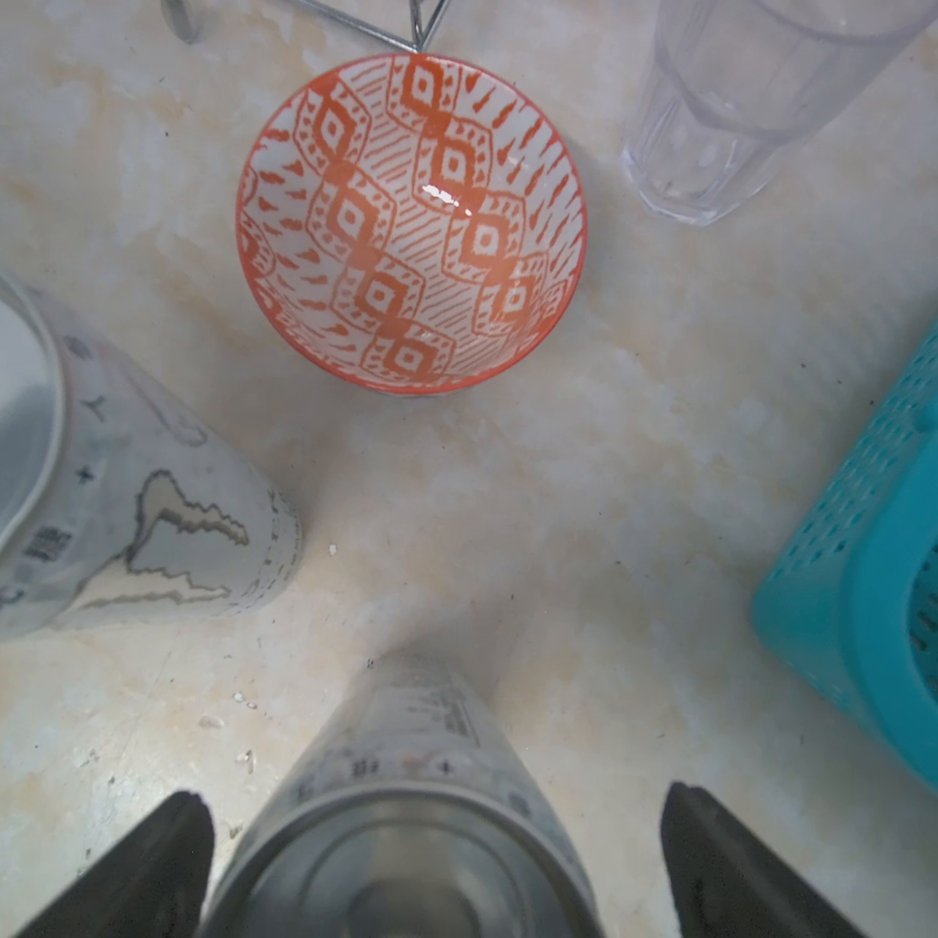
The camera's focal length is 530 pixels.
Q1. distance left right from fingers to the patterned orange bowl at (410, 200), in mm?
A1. 13 mm to the left.

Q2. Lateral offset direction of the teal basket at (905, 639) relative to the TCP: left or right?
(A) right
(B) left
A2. A

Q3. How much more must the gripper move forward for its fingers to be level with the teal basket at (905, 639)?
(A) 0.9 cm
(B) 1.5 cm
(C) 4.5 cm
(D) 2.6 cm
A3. D

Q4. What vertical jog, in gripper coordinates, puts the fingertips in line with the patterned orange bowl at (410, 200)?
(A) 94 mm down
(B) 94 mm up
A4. B

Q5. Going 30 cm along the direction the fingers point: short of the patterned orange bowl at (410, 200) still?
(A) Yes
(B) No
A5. B

